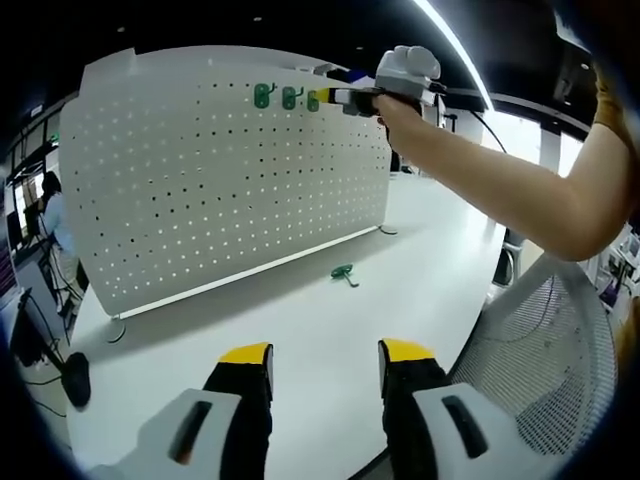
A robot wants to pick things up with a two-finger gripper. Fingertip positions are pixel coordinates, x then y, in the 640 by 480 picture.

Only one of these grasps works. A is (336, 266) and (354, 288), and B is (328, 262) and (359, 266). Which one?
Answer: A

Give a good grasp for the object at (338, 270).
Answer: [[324, 272], [357, 277]]

